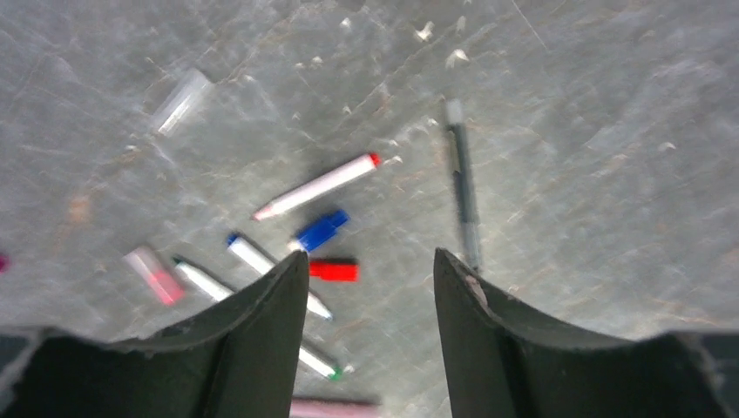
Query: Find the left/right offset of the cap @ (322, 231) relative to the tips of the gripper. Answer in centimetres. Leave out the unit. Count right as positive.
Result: -3.0
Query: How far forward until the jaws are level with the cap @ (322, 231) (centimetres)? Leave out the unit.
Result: 5.6
